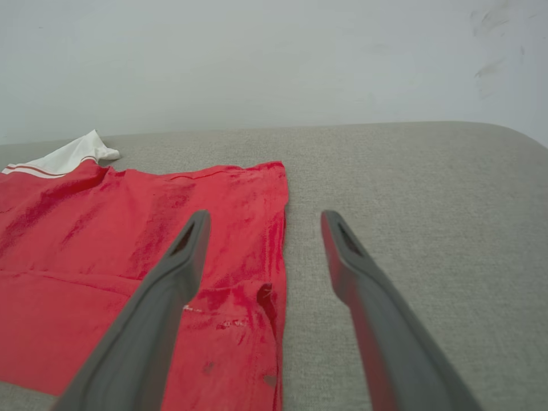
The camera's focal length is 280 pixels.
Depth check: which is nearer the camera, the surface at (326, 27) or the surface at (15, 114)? surface at (326, 27)
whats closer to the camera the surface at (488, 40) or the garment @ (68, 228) garment @ (68, 228)
